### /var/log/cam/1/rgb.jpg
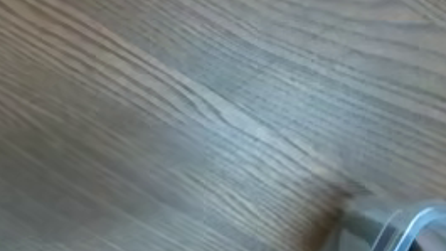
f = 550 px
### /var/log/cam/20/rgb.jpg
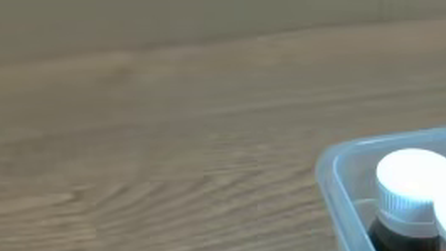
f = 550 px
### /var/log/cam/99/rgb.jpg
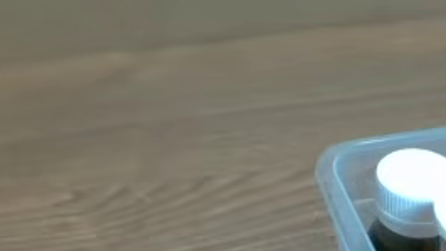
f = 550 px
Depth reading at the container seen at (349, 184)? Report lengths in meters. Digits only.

0.243

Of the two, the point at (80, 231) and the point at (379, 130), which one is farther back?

point at (379, 130)

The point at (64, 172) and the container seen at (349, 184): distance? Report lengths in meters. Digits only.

0.252

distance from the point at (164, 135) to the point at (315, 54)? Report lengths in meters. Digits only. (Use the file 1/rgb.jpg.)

0.116

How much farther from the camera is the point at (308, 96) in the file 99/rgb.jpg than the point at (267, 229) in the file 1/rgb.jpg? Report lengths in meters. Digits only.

0.119

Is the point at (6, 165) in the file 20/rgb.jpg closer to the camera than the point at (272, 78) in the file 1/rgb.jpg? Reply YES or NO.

NO.

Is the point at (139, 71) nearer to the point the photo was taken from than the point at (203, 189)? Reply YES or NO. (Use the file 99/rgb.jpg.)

NO.

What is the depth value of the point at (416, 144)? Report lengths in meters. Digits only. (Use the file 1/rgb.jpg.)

0.390

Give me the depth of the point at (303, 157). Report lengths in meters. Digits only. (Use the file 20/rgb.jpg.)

0.415

